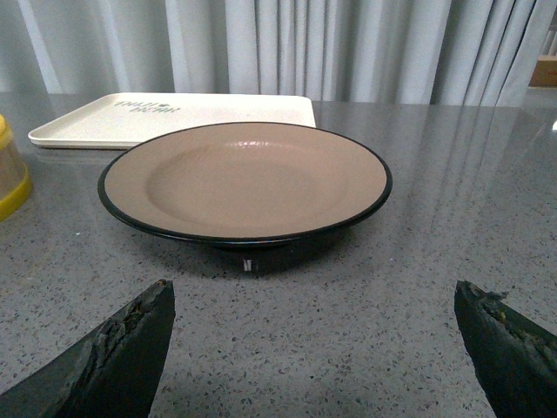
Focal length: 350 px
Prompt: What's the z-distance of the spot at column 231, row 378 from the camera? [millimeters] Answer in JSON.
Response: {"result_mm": 171}

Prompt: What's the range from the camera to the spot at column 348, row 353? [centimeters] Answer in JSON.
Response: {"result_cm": 18.4}

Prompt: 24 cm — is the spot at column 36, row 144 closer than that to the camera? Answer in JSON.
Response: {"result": false}

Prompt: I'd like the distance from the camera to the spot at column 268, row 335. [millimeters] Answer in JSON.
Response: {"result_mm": 193}

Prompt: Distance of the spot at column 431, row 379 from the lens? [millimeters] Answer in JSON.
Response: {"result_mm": 171}

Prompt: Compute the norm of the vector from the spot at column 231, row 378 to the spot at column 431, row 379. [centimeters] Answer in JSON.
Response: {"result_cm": 10.0}

